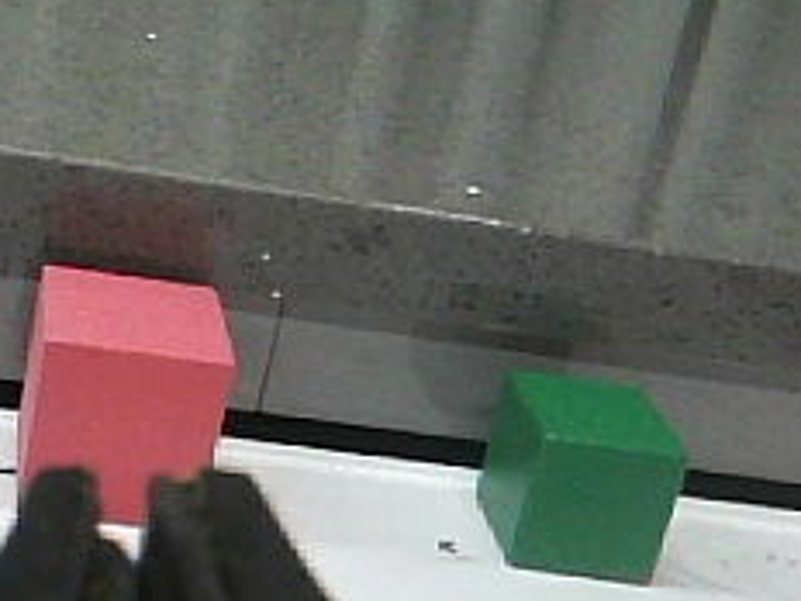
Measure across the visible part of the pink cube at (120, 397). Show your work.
Physical size ≈ 6.1 cm
Edge pixels: (26, 384), (224, 412)
Size in the image = sqrt((224 - 26)^2 + (412 - 384)^2) = 200 px
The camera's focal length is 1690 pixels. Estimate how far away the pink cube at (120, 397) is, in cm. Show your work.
Depth = focal length * physical size / size in the image = 1690 * 6.1 / 200 = 51.5 cm
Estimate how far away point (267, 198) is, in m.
0.568
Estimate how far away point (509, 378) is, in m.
0.579
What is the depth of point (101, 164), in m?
0.563
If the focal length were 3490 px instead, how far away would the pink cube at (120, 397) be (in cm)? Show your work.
Depth = focal length * physical size / size in the image = 3490 * 6.1 / 200 = 106.4 cm
